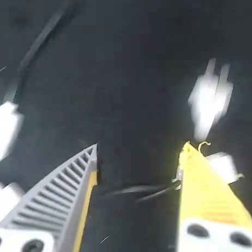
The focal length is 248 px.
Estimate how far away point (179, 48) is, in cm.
26.4
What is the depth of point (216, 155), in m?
0.269
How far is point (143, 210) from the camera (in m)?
0.265
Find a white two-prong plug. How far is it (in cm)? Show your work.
Position in the image: (208, 99)
Edge pixels: (193, 136), (225, 64)
Span in pixels = sqrt((225 - 193)^2 + (136 - 64)^2) = 79 px
Real span ≈ 8.4 cm
Depth = focal length * real span / span in pixels = 248 * 8.4 / 79 = 26.4 cm
